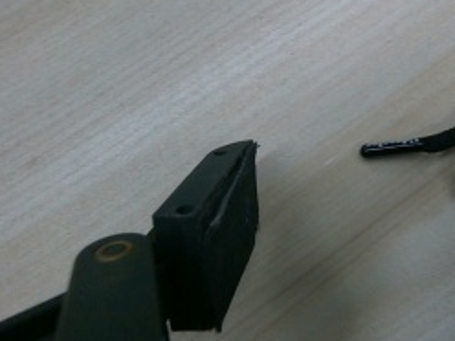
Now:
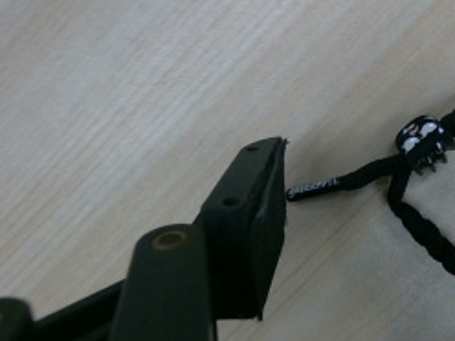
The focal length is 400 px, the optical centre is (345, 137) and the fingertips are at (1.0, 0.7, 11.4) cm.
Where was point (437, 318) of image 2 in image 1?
out of view
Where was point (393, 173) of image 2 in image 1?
out of view
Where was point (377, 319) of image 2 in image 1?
[432, 310]
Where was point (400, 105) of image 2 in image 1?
out of view
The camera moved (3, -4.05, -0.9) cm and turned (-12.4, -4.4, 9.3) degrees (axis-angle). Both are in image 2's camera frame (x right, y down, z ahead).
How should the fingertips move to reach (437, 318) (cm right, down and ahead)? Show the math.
In image 1: out of view, so can't triangulate
Depth by eye: about 13.1 cm
Right of the camera = (x - centre x) * depth / focal length = (437 - 345) * 13.1 / 400 = 3.0 cm
Down from the camera = (y - centre y) * depth / focal length = (318 - 137) * 13.1 / 400 = 5.9 cm
From the fingertips = (right, down, depth) - fingertips = (3.0, 5.9, 13.1) - (1.0, 0.7, 11.4) = (2.0, 5.2, 1.7) cm
Between the fingers? no
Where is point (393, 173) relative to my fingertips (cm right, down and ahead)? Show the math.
In image 1: out of view, so can't triangulate
Depth by eye: about 12.1 cm
Right of the camera = (x - centre x) * depth / focal length = (393 - 345) * 12.1 / 400 = 1.5 cm
Down from the camera = (y - centre y) * depth / focal length = (173 - 137) * 12.1 / 400 = 1.1 cm
From the fingertips = (right, down, depth) - fingertips = (1.5, 1.1, 12.1) - (1.0, 0.7, 11.4) = (0.5, 0.4, 0.7) cm
Between the fingers? maybe
